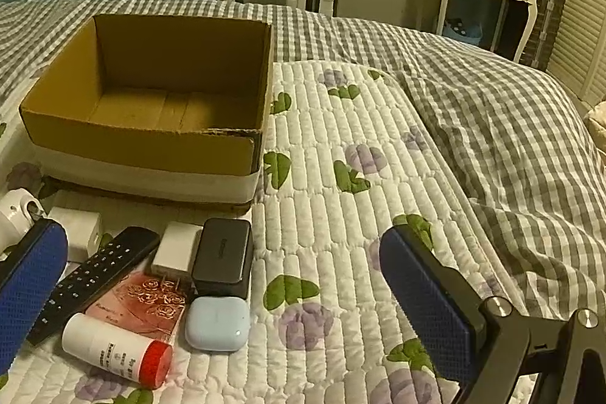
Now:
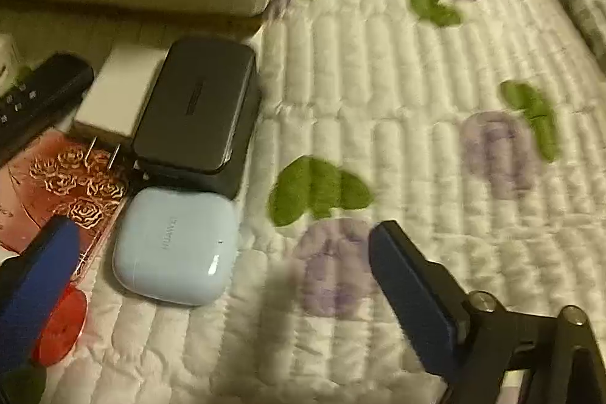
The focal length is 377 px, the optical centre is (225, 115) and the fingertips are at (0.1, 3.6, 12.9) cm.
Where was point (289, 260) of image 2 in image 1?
[277, 325]
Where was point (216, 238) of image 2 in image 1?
[240, 317]
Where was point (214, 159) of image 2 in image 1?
[236, 278]
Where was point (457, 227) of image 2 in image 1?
[371, 298]
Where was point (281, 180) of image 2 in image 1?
[269, 288]
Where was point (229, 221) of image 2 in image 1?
[244, 309]
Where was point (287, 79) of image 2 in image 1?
[267, 237]
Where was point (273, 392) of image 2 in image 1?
[278, 391]
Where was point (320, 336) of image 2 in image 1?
[299, 360]
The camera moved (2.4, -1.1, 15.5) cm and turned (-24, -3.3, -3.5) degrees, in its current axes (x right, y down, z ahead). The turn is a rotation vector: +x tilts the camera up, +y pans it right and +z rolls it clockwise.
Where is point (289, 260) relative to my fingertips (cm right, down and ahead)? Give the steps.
Match in image 1: (277, 325)
Lens distortion: too large to triangulate
Depth by eye ≈ 14.3 cm
Right of the camera ≈ 2.6 cm
Down from the camera ≈ 5.9 cm
From the fingertips = (right, down, depth) − fingertips = (2.6, 5.9, 14.3) − (0.1, 3.6, 12.9) = (2.5, 2.3, 1.4) cm
Would the fingertips close on that exact spot? no
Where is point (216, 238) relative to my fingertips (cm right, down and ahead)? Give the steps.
Match in image 1: (240, 317)
Lens distortion: too large to triangulate
Depth by eye ≈ 13.7 cm
Right of the camera = (x − centre x) × depth / focal length = (216 − 225) × 13.7 / 377 = -0.3 cm
Down from the camera = (y − centre y) × depth / focal length = (238 − 115) × 13.7 / 377 = 4.5 cm
From the fingertips = (right, down, depth) − fingertips = (-0.3, 4.5, 13.7) − (0.1, 3.6, 12.9) = (-0.4, 0.9, 0.8) cm
Would the fingertips close on that exact spot? maybe
